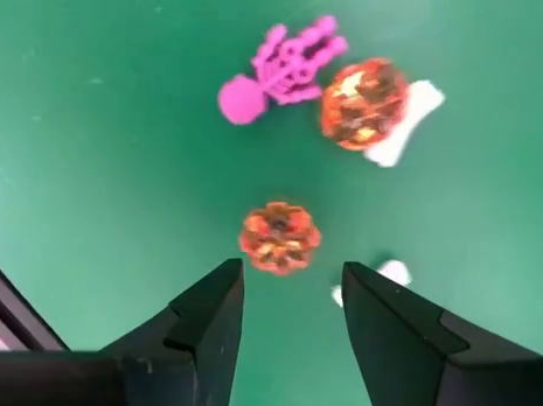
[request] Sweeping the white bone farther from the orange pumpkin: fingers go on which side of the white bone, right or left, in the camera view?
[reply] Left
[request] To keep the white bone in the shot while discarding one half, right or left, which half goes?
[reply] Left
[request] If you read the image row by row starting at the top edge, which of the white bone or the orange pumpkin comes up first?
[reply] The white bone
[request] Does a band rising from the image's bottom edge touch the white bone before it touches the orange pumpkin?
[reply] No
